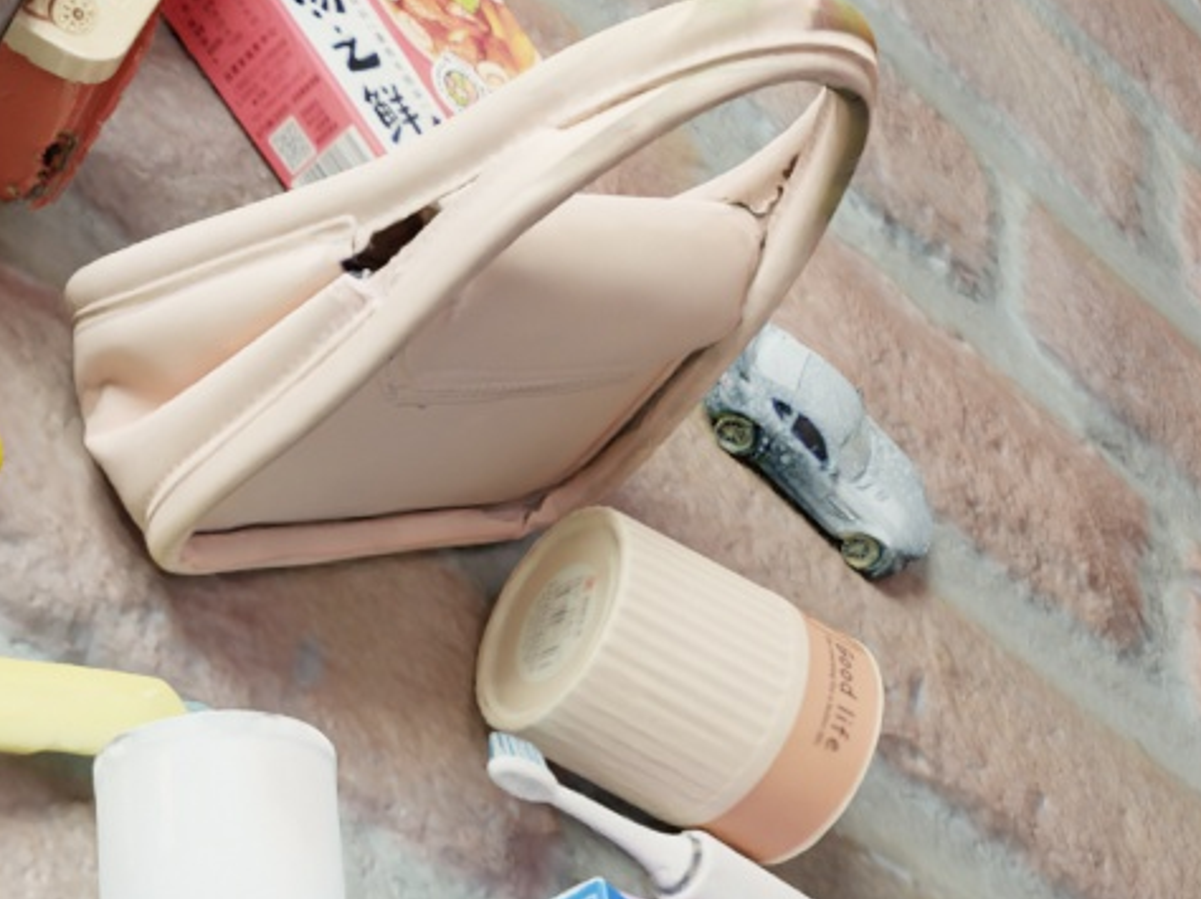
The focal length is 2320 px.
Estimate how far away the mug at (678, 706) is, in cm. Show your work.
Opposite edges: (501, 588), (863, 780)
True span: about 13.3 cm
Apparent span = sqrt((863 - 501)^2 + (780 - 588)^2) = 410 px
Depth = focal length * true span / apparent span = 2320 * 13.3 / 410 = 75.3 cm
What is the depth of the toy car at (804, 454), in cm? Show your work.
Opposite edges: (730, 366), (929, 550)
True span: about 10.5 cm
Apparent span = sqrt((929 - 730)^2 + (550 - 366)^2) = 271 px
Depth = focal length * true span / apparent span = 2320 * 10.5 / 271 = 89.9 cm
